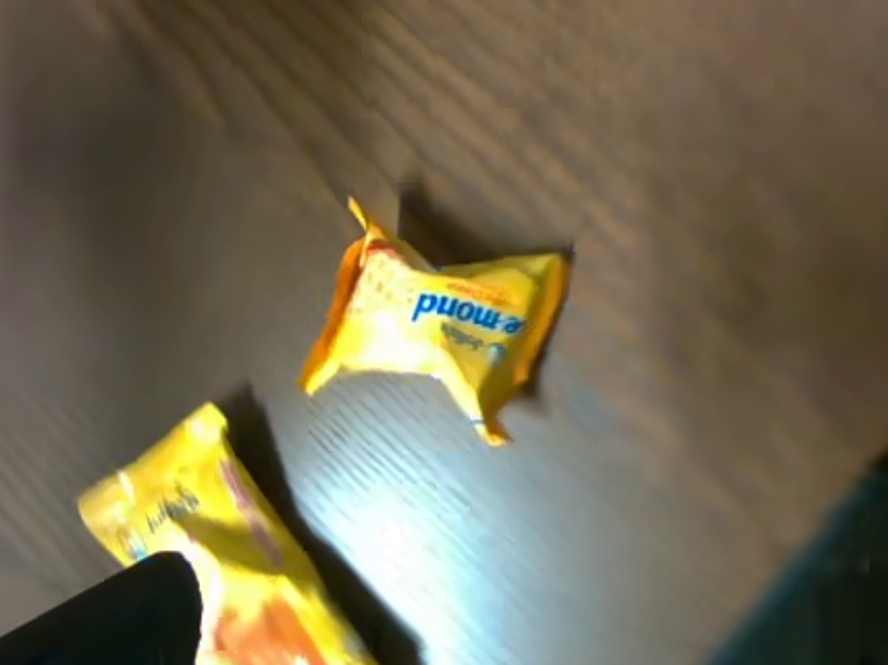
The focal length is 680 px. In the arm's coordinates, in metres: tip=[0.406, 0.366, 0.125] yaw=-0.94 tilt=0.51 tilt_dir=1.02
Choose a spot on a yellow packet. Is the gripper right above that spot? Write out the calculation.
Yellow packet: pixel (450, 325)
Spot straight below the gripper: (581, 477)
Gap right in the picture ≈ -0.033 m
Gap up in the picture ≈ 0.048 m
Picture right, in the arm's axes = (cos(yaw), sin(yaw)) = (cos(-0.94), sin(-0.94)) = (0.590, -0.808)
Picture up, in the arm's axes = (-sin(yaw), cos(yaw)) = (0.808, 0.590)
Move = gap right · picture right + gap up · picture up = -0.033 · (0.590, -0.808) + 0.048 · (0.808, 0.590) = (0.019, 0.055) m
Target = tip + move = (0.406, 0.366) + (0.019, 0.055) = (0.425, 0.421) m
Distance to move = √(0.019² + 0.055²) = 0.058 m
Lined up (within 0.02 m)? 0.058 ≥ 0.02, so no
